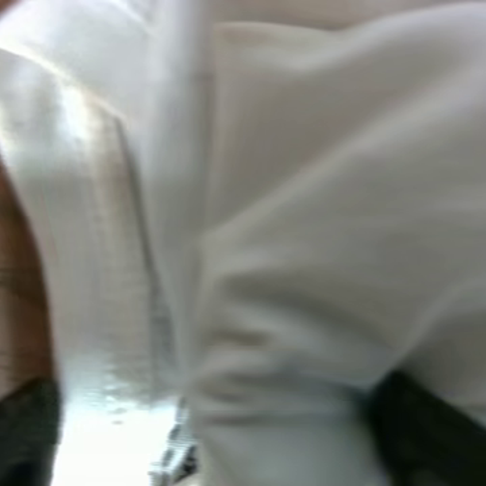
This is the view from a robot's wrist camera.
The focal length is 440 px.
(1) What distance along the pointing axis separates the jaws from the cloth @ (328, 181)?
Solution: Roughly 0.4 in
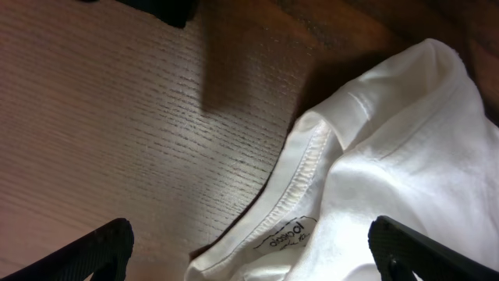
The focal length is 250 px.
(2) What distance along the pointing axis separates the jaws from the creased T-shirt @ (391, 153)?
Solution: Roughly 1.1 in
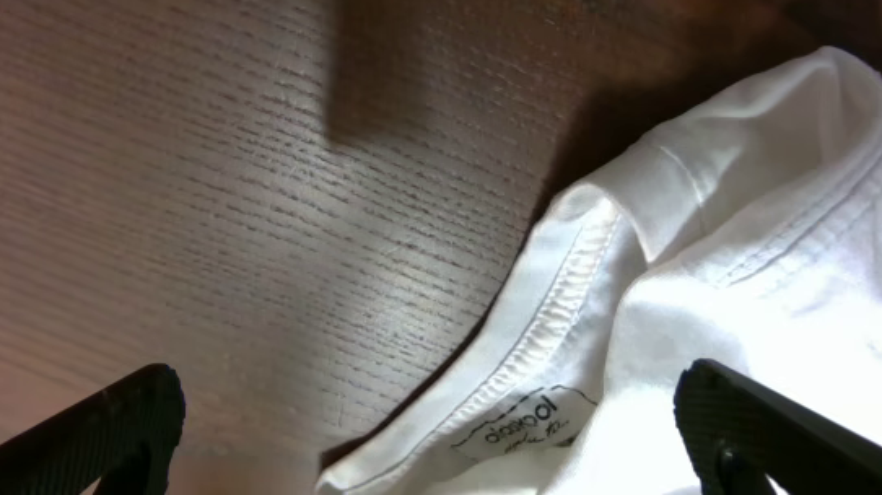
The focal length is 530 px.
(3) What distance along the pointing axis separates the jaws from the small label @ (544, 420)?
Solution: Roughly 2.1 in
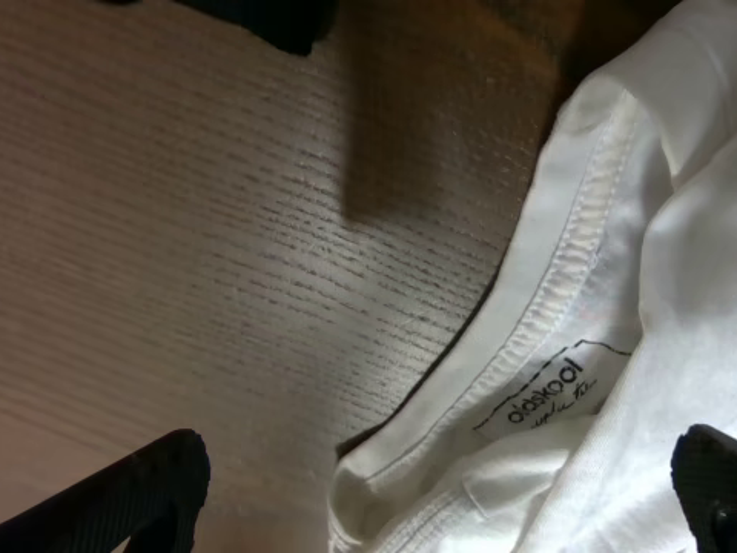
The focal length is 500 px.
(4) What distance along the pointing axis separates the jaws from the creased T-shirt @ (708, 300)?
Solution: Roughly 1.1 in
